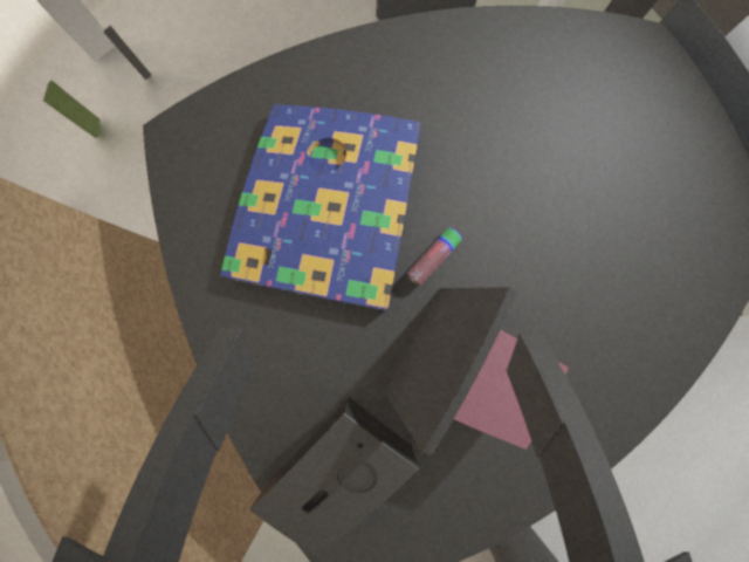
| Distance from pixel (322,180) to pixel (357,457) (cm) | 26.5 |
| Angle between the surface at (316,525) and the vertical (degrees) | 90 |
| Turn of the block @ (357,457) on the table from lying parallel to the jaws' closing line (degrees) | 50 |
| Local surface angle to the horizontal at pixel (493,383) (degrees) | 0 |
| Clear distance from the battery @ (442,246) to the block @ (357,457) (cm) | 13.2 |
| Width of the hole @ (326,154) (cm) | 4.3 |
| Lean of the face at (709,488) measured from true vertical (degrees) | 0 |
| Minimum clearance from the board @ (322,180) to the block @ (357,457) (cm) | 9.4 |
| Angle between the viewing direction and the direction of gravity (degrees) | 6 |
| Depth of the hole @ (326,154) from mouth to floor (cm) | 1.0 |
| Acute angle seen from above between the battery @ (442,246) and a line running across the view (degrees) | 47 |
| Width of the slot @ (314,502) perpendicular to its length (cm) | 1.0 |
